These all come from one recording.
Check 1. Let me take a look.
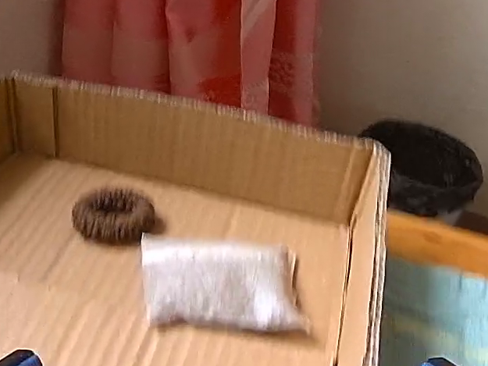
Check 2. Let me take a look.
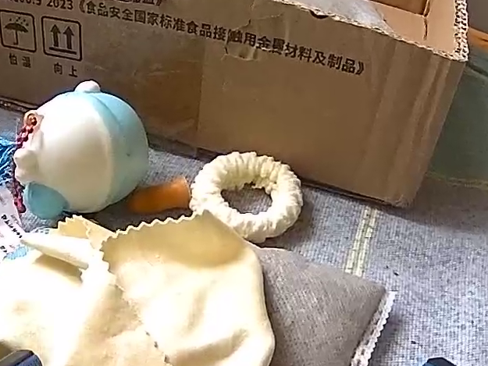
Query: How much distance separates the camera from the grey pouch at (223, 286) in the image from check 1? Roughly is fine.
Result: 11 in
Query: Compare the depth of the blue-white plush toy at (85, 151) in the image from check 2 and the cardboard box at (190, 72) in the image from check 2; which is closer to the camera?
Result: the blue-white plush toy
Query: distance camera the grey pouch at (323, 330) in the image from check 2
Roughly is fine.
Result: 7 in
